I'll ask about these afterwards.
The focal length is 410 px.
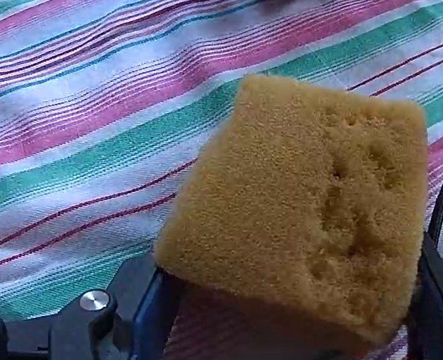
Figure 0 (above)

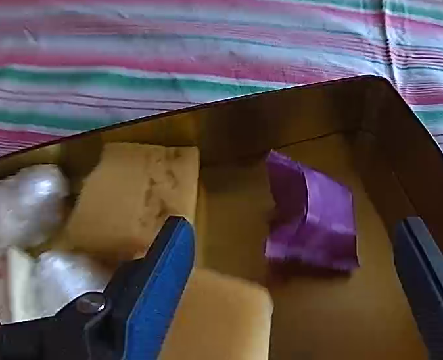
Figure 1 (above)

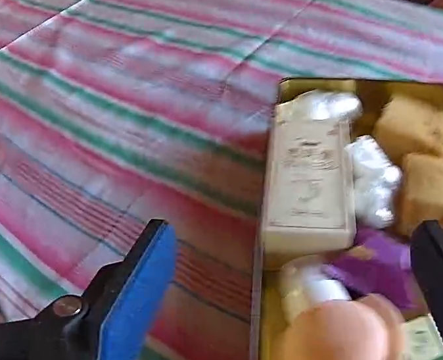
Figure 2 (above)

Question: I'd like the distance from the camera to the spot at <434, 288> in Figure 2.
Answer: 9.4 cm

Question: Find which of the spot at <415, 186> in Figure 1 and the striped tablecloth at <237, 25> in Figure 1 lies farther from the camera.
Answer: the striped tablecloth at <237, 25> in Figure 1

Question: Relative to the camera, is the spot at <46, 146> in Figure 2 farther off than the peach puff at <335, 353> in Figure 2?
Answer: yes

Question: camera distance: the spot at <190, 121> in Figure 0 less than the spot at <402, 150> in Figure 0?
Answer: no

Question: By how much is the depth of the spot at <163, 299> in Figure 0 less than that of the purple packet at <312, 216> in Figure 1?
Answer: 10.1 cm

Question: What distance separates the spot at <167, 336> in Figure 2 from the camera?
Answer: 24.2 cm

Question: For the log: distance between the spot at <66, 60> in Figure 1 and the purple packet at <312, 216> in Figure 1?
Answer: 25.6 cm

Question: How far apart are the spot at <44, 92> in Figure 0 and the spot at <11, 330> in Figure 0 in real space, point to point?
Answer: 11.7 cm

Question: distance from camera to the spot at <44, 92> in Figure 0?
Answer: 16.6 cm

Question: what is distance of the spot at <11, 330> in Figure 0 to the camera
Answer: 7.8 cm

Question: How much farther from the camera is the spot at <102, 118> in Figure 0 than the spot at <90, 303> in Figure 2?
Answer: 6.8 cm

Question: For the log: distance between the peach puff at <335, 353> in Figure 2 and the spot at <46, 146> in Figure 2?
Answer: 30.8 cm

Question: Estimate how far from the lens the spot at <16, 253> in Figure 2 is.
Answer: 28.4 cm

